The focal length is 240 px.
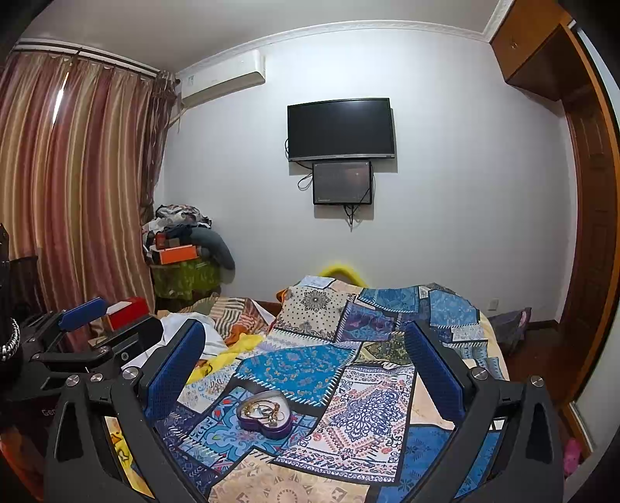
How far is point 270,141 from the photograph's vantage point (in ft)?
5.436

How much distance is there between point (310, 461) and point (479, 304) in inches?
69.85

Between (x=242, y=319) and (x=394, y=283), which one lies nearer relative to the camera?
(x=242, y=319)

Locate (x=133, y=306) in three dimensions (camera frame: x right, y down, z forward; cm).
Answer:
(-91.6, 27.4, 104.5)

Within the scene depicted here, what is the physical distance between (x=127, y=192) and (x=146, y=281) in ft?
2.485

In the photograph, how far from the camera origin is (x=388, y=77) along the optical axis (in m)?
1.291

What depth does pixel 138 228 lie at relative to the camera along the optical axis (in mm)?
1641

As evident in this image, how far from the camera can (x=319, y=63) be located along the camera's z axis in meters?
1.406

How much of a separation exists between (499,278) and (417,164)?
3.415 feet

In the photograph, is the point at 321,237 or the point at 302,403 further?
the point at 321,237

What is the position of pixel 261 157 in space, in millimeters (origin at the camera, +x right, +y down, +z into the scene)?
(-312, -753, 1705)

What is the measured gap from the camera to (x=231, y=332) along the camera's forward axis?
1070 mm

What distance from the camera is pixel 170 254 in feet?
4.903

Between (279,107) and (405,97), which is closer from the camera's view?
(405,97)

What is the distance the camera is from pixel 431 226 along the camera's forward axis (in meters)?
1.437

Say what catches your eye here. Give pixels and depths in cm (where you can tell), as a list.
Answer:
- jewelry (263, 411): 35.8 cm
- striped curtain (77, 194)
- dark bag (512, 321)
- quilt (368, 402): 34.7 cm

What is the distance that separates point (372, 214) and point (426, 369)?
1.560 m

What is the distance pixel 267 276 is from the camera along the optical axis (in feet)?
6.177
